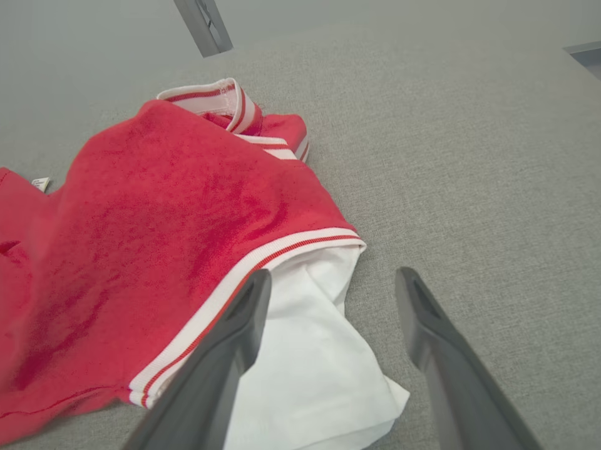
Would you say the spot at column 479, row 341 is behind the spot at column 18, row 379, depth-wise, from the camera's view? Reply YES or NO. NO.
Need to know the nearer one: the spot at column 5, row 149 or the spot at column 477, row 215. spot at column 477, row 215
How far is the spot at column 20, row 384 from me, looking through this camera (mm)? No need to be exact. 173
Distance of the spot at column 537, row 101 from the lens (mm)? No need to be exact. 225
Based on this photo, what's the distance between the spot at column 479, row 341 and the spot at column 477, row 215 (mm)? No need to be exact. 75
